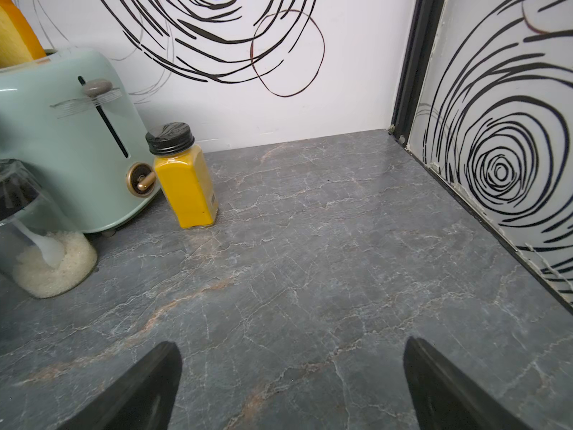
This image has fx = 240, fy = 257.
The camera is separated from the surface at (312, 334) by 19.3 centimeters.
The Euclidean distance from the surface at (99, 406) to the surface at (335, 212) measures 25.9 centimeters.
From the lens, the surface at (163, 97) is about 41.6 centimeters away.
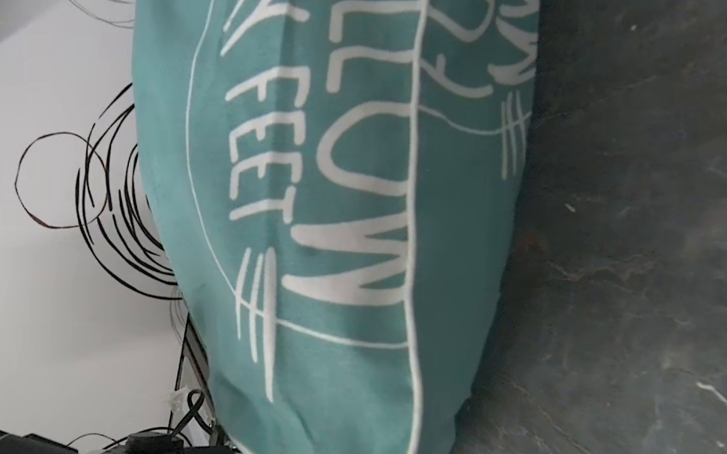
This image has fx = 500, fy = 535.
The camera is separated from the surface at (73, 33) by 59.5 centimeters.
The Euclidean distance from the surface at (633, 225) to the surface at (73, 33) measures 63.2 centimeters.
From the lens, the surface at (441, 309) is about 16.9 centimeters away.
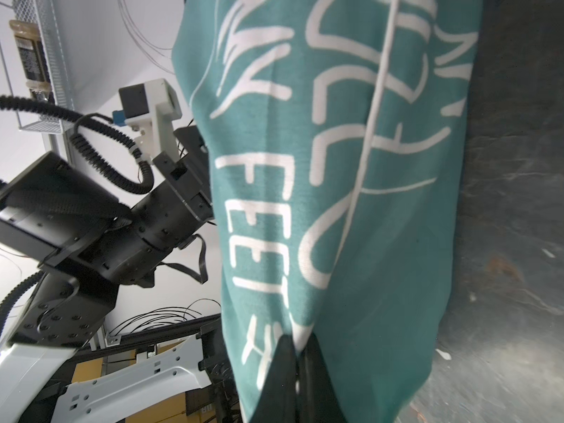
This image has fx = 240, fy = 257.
The camera is separated from the surface at (180, 196) by 21.2 centimeters.
The Euclidean distance from the surface at (252, 165) to the surface at (496, 328) measures 18.9 centimeters.
From the lens, the surface at (56, 340) is about 24.7 centimeters away.
